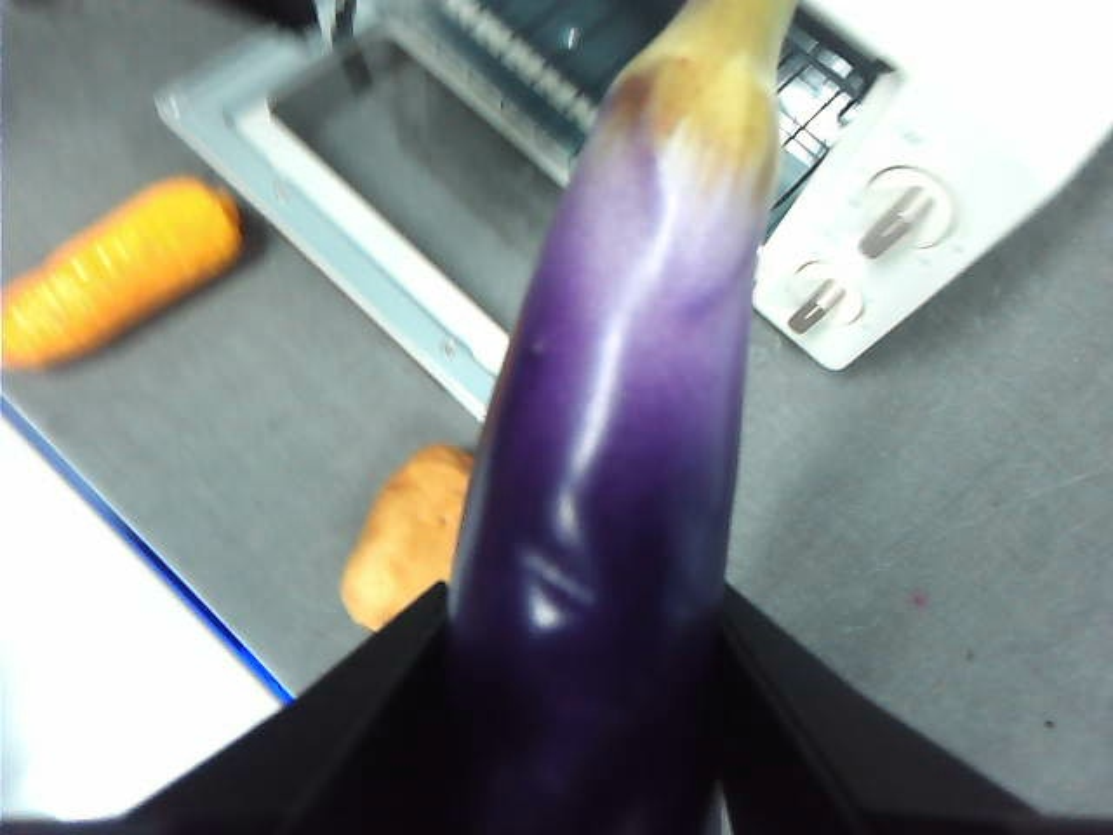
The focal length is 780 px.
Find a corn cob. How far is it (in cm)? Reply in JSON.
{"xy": [122, 268], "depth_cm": 38.1}
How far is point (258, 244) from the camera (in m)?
0.433
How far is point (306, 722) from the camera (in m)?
0.080
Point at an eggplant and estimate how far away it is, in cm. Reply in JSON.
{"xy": [626, 400], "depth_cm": 9.1}
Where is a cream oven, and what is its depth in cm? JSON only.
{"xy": [974, 105], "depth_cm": 26.6}
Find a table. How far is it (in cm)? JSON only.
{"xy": [939, 524], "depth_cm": 43.9}
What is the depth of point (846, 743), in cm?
7.5
